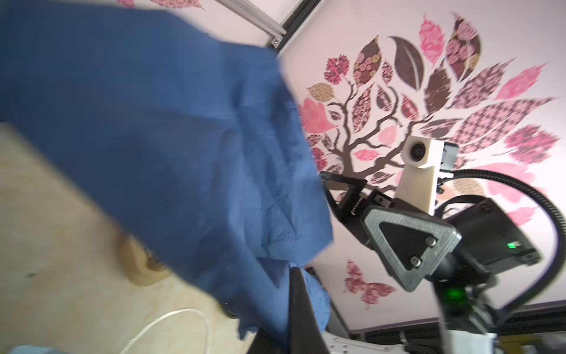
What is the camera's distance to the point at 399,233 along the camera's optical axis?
17.9 cm

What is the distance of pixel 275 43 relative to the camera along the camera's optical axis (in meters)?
0.697

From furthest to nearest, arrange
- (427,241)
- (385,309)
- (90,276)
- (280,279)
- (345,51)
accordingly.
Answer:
(385,309), (345,51), (90,276), (427,241), (280,279)

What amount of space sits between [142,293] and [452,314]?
1.794 feet

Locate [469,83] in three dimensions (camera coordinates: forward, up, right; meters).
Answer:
(0.495, 0.200, 0.461)

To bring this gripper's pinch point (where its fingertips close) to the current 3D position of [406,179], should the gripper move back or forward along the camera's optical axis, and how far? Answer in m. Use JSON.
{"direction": "forward", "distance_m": 0.148}

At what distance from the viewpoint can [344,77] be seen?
2.081 ft

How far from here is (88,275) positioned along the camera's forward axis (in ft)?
1.226

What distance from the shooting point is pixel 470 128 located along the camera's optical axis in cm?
50.9

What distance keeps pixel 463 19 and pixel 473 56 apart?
0.087 m

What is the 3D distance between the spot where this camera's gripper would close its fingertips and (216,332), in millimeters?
522

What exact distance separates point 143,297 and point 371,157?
2.226ft

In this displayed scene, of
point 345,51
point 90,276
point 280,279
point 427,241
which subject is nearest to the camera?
point 280,279

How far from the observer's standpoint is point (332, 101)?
66.5 cm

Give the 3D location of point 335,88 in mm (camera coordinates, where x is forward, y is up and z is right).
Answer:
(654, 247, 163)

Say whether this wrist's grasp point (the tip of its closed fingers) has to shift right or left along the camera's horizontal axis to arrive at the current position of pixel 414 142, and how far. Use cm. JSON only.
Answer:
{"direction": "right", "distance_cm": 15.2}

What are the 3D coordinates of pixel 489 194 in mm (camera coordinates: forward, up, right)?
(514, -64, 531)

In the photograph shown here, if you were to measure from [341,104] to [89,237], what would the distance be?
71.4cm

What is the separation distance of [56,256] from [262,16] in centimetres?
68.2

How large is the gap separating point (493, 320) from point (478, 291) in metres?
0.045

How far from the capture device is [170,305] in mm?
439

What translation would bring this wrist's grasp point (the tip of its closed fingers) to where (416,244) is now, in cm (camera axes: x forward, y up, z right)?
(8.2, -1.2, 11.7)

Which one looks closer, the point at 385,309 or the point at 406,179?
the point at 406,179

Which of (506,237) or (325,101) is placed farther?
(325,101)

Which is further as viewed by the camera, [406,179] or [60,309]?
[60,309]

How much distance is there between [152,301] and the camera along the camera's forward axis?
41.9 centimetres

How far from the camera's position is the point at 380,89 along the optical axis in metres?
0.592
